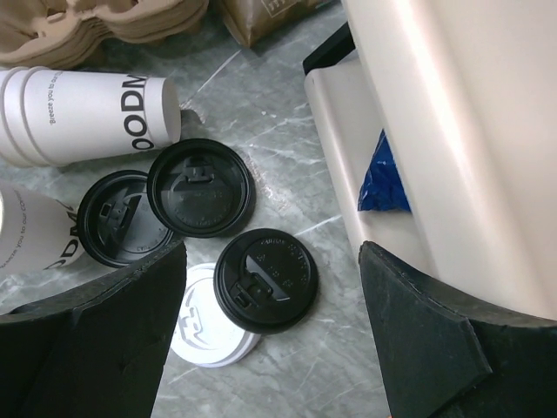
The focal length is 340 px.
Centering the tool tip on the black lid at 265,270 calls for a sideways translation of 1 cm to the left.
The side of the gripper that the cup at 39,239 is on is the left.
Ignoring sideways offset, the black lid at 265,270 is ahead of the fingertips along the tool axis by 6 cm.
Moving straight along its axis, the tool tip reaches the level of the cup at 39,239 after 7 cm.
